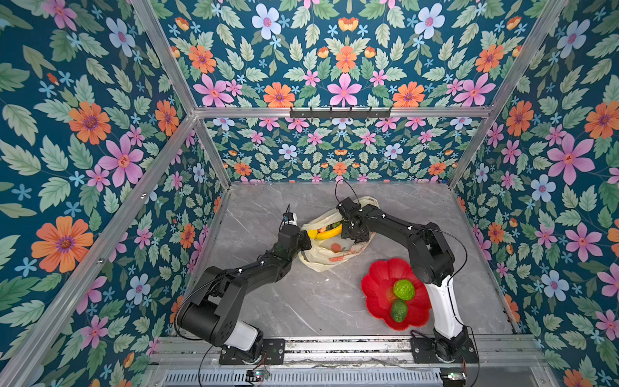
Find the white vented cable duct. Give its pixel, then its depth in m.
(358, 377), 0.716 m
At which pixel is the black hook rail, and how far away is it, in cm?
(371, 113), 93.6 cm
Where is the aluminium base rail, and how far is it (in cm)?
(380, 353), 75.5 cm
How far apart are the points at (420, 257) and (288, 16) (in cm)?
78.8
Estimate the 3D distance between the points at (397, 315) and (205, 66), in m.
1.076
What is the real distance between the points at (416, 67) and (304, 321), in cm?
97.4
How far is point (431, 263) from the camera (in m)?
0.563
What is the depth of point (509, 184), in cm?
89.3
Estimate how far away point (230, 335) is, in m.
0.536
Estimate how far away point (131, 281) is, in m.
0.685
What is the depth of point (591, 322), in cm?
61.8
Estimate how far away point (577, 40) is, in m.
0.644
